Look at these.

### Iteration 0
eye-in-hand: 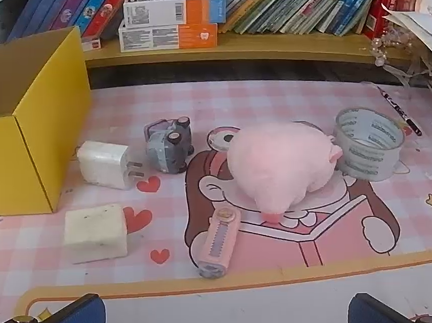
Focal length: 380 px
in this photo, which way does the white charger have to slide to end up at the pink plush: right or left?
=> Right
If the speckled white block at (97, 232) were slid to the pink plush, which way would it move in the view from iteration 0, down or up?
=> Up

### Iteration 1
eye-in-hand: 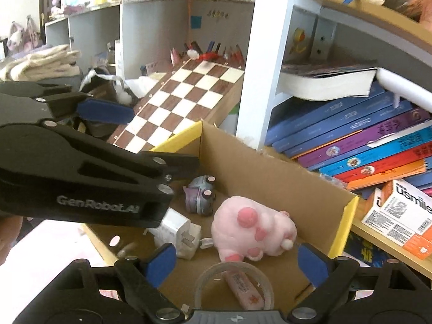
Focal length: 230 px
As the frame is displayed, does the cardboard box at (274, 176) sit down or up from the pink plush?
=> Up
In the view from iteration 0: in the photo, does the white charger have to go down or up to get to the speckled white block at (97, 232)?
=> Down
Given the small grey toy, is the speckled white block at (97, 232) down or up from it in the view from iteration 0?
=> Down
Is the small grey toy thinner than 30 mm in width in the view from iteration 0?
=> Nope
